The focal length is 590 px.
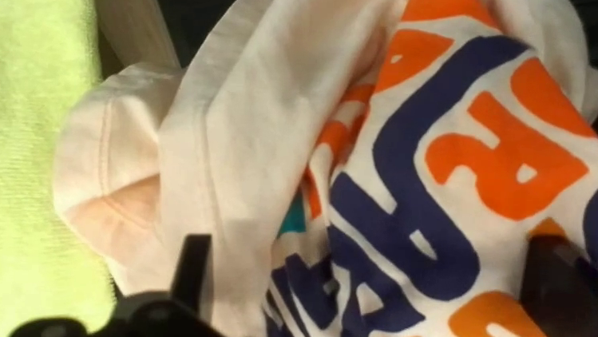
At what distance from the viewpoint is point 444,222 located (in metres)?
0.164

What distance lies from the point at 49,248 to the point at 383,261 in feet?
0.440

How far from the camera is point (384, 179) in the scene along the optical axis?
0.169 m

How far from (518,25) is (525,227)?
2.87 inches

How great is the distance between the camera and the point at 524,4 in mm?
198

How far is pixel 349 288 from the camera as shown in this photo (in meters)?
0.175

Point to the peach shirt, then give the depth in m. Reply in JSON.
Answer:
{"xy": [338, 140], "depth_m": 0.186}

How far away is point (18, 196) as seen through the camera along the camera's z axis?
22.6cm

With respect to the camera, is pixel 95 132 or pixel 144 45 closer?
pixel 95 132

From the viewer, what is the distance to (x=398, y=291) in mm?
169

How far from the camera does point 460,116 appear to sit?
169 mm

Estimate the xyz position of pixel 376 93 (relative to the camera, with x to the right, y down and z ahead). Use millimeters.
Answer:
(24, -23, 184)

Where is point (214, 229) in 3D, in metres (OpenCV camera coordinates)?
(-0.026, 0.019, 0.179)

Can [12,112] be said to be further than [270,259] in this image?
Yes

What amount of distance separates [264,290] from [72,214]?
2.93 inches

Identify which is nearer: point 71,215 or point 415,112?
point 415,112

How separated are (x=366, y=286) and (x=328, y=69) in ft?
0.243

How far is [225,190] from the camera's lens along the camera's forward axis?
0.585 feet
